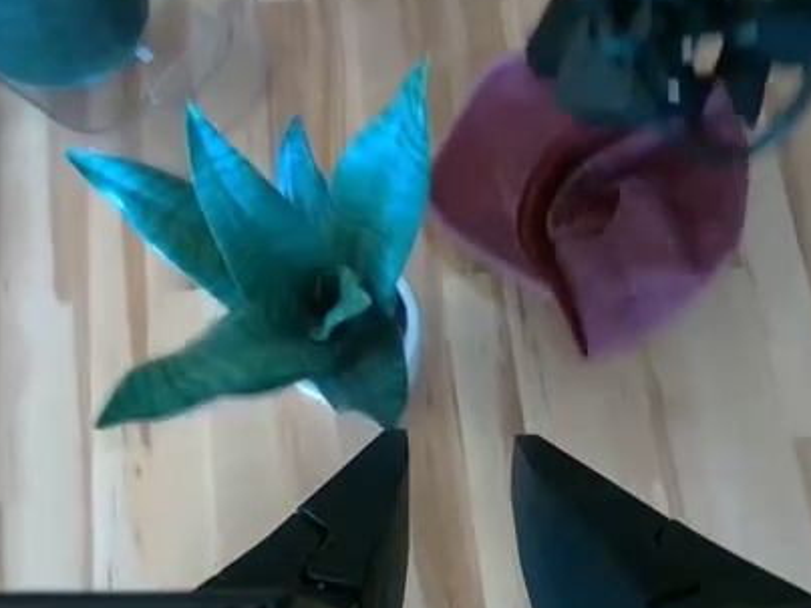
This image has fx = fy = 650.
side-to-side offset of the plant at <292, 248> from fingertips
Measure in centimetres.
Left by 7.1 cm
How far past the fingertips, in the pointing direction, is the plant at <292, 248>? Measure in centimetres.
22.0 cm
